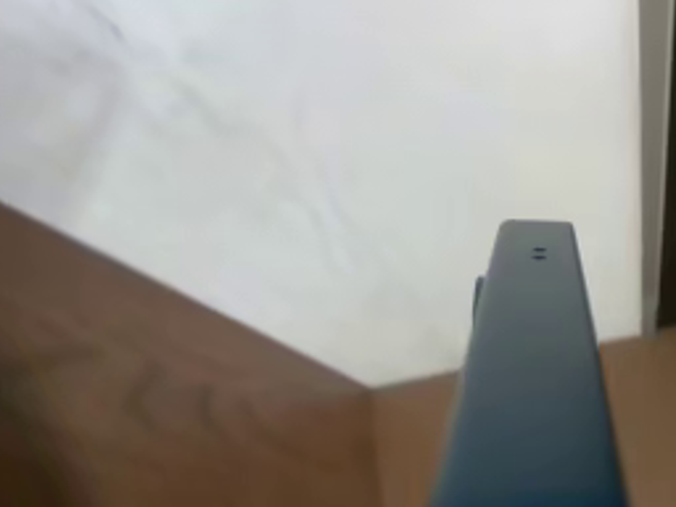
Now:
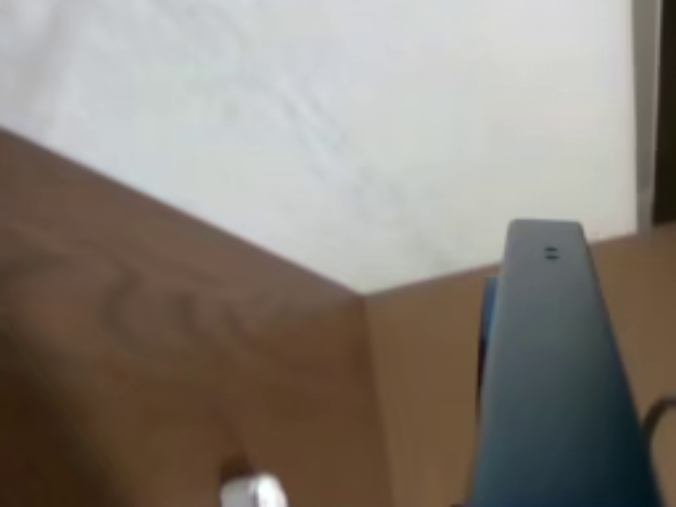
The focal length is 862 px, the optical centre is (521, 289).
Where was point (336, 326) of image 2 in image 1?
[344, 419]
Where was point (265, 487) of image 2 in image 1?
out of view
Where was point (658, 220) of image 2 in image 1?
[662, 324]
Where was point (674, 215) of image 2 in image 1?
out of view
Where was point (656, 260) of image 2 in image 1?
[660, 363]
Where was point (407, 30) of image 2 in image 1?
[432, 149]
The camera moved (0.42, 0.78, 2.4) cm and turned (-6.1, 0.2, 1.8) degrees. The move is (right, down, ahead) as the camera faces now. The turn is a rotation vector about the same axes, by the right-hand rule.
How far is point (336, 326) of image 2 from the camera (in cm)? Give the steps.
Match in image 1: (344, 419)
Lens distortion: small
With the camera's turn undone = (344, 419) rotated by (6.1, -0.2, -1.8) degrees = (345, 332)
Shift in x = 345 - 336 = 9 px, too small to triangulate
Estimated depth ~ 96.0 cm
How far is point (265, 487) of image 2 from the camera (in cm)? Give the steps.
Match in image 1: out of view, so can't triangulate
Estimated depth ~ 64.2 cm
